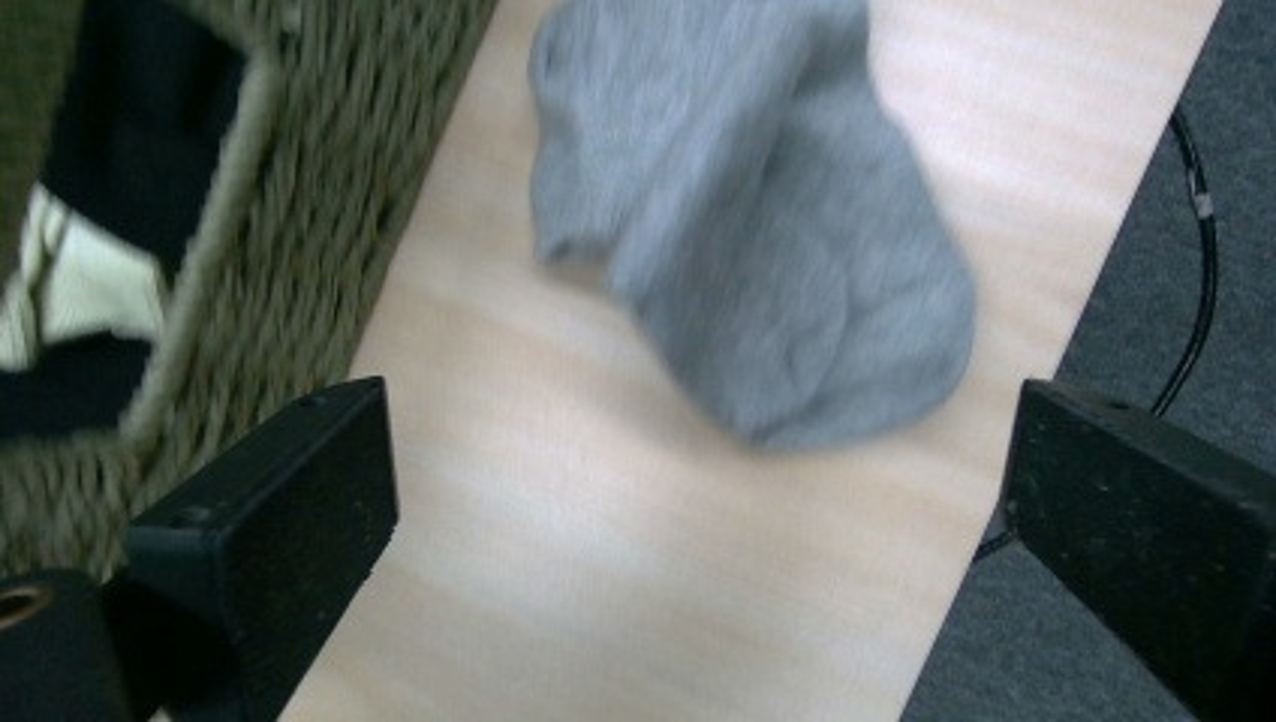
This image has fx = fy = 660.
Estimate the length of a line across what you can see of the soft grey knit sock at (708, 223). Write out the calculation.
Physical size ≈ 10.5 cm
Edges: (537, 227), (937, 218)
Size in pixels = √((937 - 537)² + (227 - 218)²) = 400 px
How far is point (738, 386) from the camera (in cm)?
17.7
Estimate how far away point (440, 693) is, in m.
0.20
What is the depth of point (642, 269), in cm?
14.4
